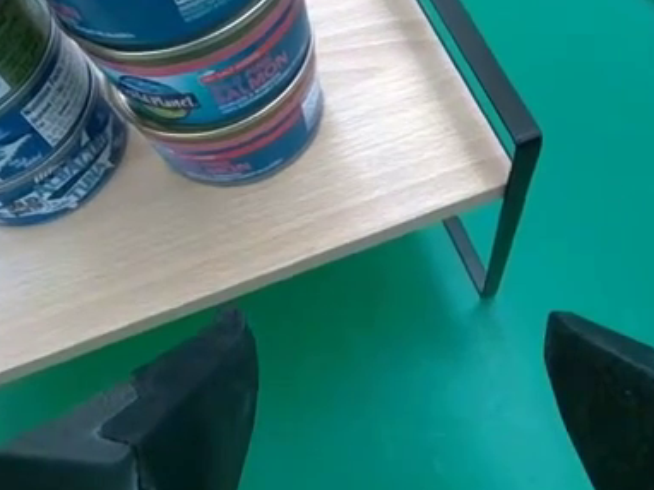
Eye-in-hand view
To push the blue tin @ x=23, y=204 out of the shot without it ever being centred, should the camera turn left or right? right
To move the tin can @ x=197, y=84 toward the frame edge it is already nearest, should the wrist yaw left or right? right
If air were blown at the blue-and-pink labelled can @ x=228, y=156 from the photo's middle outward, which way would the blue-and-pink labelled can @ x=228, y=156 be pushed, left or right? left
Is it false that the tin can @ x=197, y=84 sits left of the photo's centre? no
Pulling the blue tin @ x=23, y=204 to centre it in the picture: is the trailing edge its left or right side? left
